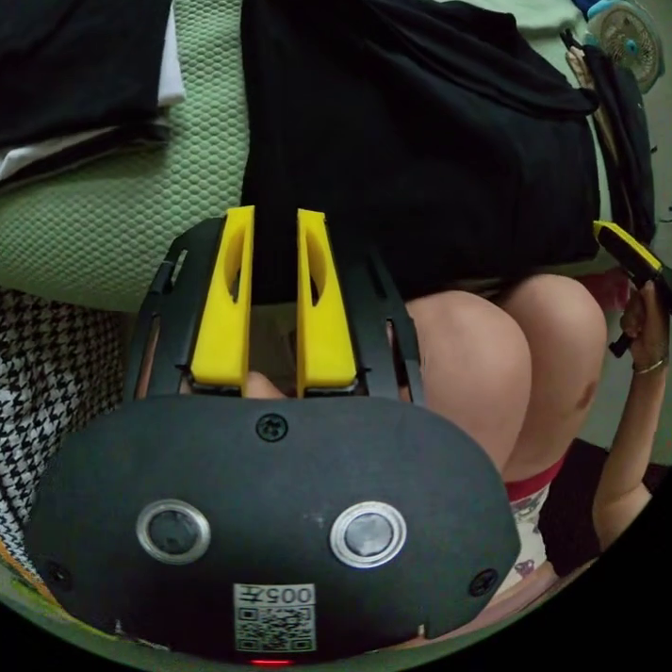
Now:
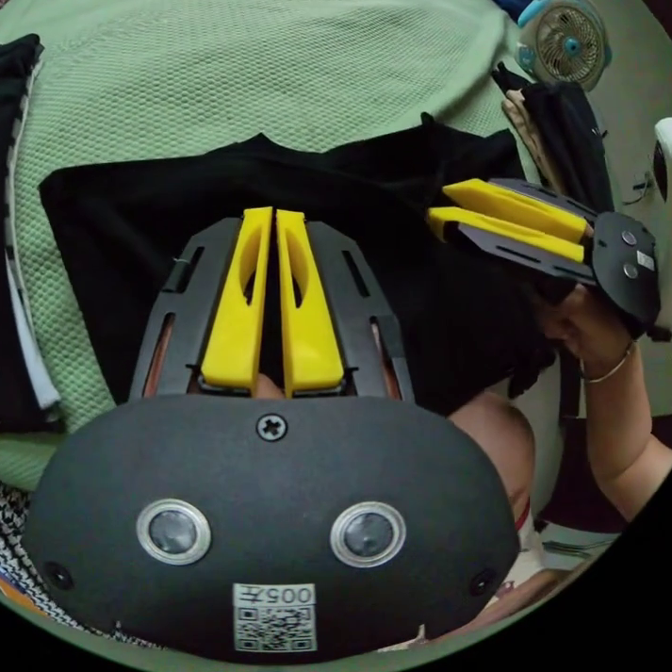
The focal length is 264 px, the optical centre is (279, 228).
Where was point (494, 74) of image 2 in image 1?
[561, 35]
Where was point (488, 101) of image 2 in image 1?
[554, 48]
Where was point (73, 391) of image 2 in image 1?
[193, 108]
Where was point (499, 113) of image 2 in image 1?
[562, 60]
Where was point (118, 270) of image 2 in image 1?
[281, 18]
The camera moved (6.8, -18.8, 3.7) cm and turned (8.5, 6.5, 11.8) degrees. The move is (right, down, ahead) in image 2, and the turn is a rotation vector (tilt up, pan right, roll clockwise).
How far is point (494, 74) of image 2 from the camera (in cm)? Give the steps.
Same point in image 1: (561, 35)
Lens distortion: too large to triangulate
Depth ≈ 35.6 cm
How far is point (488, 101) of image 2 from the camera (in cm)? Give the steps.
Same point in image 1: (554, 48)
Lens distortion: too large to triangulate
Depth ≈ 33.1 cm
